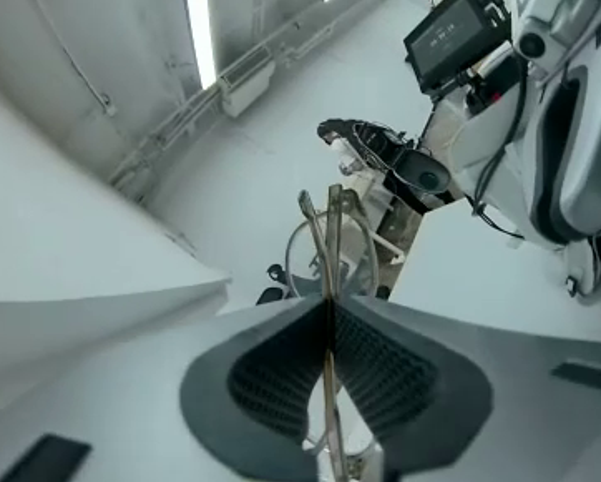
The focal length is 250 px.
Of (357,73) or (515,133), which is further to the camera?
(357,73)

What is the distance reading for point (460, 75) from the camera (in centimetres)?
20.2

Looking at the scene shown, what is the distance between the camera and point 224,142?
3.63 metres

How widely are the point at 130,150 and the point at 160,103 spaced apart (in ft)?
2.13

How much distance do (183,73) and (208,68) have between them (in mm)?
544

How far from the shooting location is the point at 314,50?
149.64 inches

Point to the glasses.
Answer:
[331, 235]

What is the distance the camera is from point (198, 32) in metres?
1.61

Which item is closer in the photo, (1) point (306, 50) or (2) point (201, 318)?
(2) point (201, 318)

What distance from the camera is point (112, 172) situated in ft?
7.92

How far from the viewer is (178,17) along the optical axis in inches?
67.48

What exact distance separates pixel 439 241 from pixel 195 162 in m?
3.64

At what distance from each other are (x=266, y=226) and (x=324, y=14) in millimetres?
4079

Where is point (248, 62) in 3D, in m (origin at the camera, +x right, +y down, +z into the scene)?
(-0.807, -2.474, 2.898)

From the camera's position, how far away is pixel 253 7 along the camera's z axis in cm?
234.9

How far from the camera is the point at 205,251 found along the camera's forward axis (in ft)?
11.74

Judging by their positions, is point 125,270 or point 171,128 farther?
point 171,128

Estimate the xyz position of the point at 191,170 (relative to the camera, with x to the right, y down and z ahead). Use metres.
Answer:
(-1.677, -1.007, 3.553)
